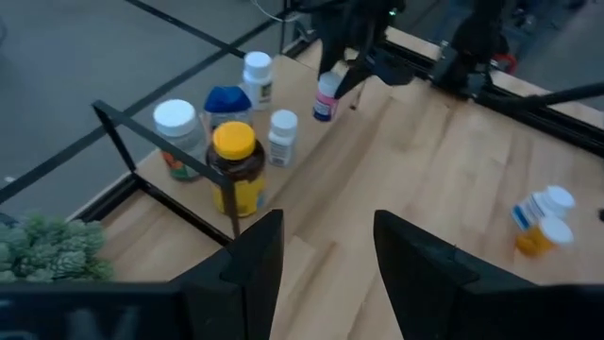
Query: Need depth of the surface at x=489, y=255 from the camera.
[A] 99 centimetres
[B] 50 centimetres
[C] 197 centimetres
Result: [B] 50 centimetres
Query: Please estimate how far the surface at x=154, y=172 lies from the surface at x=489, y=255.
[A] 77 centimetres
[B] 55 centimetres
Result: [B] 55 centimetres
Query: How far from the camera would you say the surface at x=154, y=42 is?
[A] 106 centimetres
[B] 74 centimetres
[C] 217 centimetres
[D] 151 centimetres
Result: [C] 217 centimetres
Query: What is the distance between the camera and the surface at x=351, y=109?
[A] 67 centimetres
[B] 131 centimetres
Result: [A] 67 centimetres
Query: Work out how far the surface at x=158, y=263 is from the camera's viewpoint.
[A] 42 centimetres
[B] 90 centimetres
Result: [A] 42 centimetres
